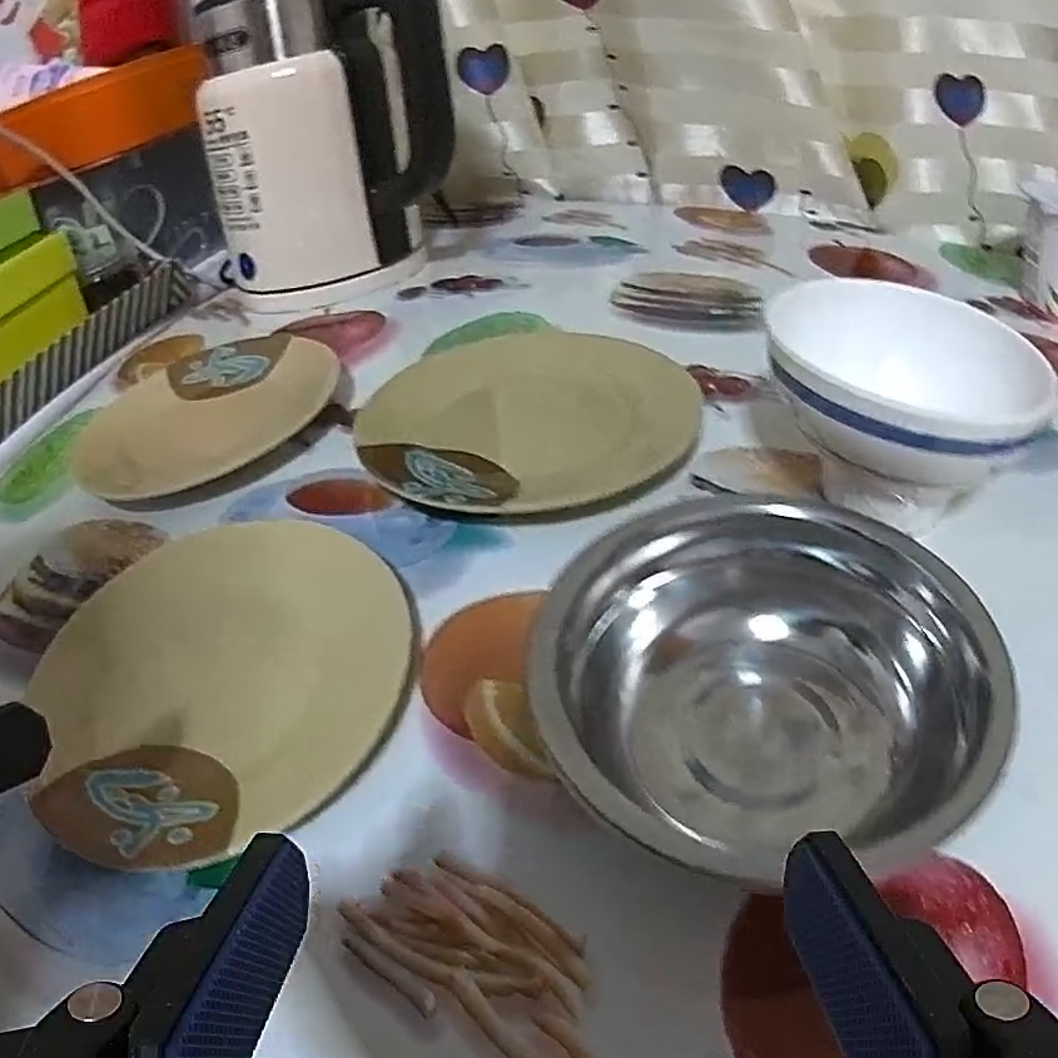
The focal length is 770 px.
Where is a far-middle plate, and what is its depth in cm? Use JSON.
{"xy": [537, 420], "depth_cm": 33.1}
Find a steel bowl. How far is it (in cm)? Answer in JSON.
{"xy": [745, 674], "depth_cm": 22.6}
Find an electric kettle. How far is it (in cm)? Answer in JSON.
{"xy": [314, 170], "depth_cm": 41.3}
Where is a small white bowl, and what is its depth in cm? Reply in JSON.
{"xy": [913, 386], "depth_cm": 27.3}
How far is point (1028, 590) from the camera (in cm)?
24.8
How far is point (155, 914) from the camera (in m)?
0.195
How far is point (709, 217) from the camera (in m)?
0.556
